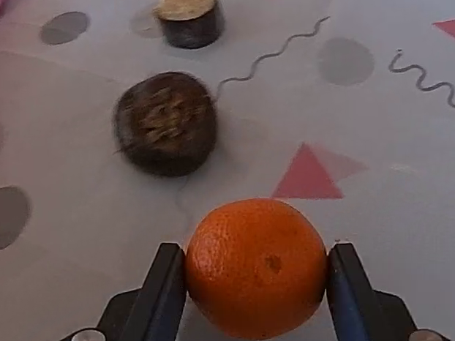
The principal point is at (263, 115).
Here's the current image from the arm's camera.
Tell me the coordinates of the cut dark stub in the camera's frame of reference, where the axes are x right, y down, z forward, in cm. [-2.9, -5.3, 20.3]
